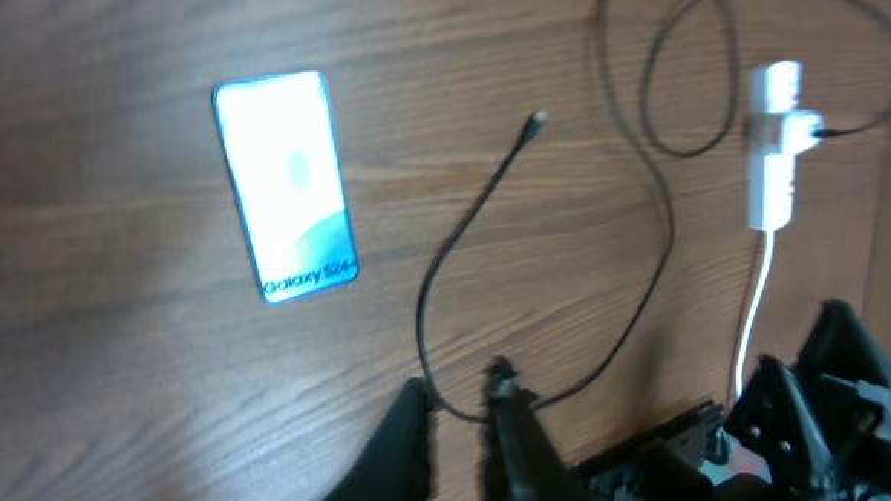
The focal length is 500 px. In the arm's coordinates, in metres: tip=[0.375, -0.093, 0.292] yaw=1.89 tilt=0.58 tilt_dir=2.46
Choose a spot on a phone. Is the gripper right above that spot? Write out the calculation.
Phone: at (273, 108)
Where the gripper would land: (239, 214)
Offset right in the image ≈ 0.024 m
Offset up in the image ≈ 0.074 m
Image right, in the arm's axes = (cos(yaw), sin(yaw)) = (cos(1.89), sin(1.89)) = (-0.314, 0.949)
Image up, in the arm's axes = (-sin(yaw), cos(yaw)) = (-0.949, -0.314)
Move = offset right × image right + offset up × image up = 0.024 × (-0.314, 0.949) + 0.074 × (-0.949, -0.314) = (-0.078, 0.000) m
Target = tip + move = (0.375, -0.093) + (-0.078, 0.000) = (0.297, -0.093) m
Length of the move = √((-0.078)² + 0.000²) = 0.078 m
Lined up (within 0.02 m)? 0.078 ≥ 0.02, so no
